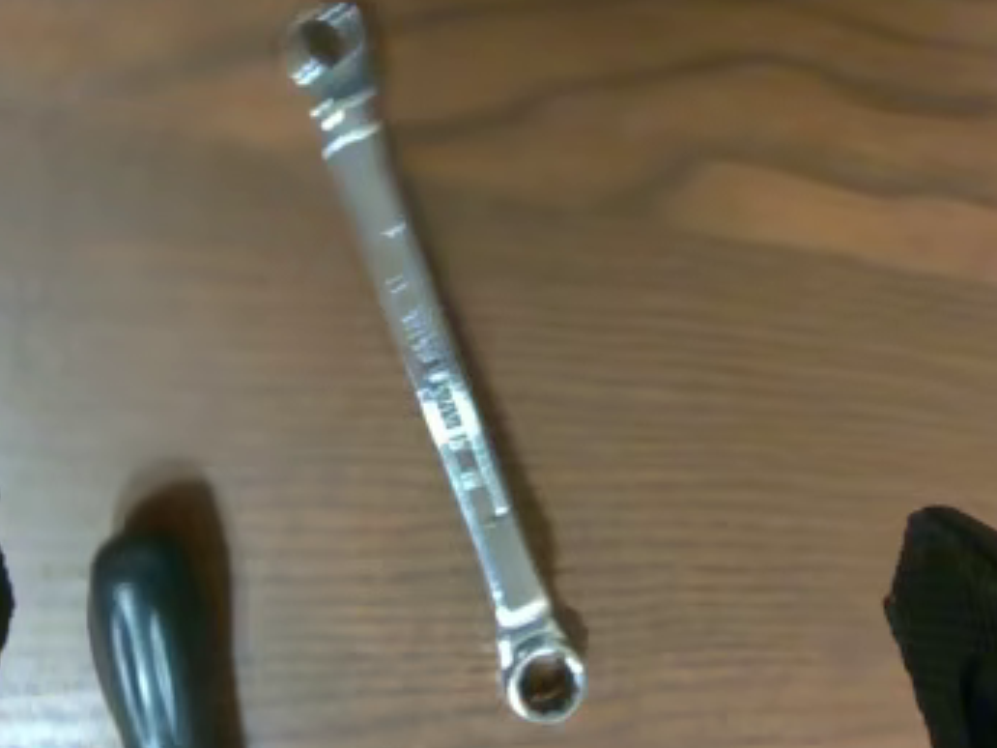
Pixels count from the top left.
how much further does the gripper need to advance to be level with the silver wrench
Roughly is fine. 0.13 m
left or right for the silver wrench left
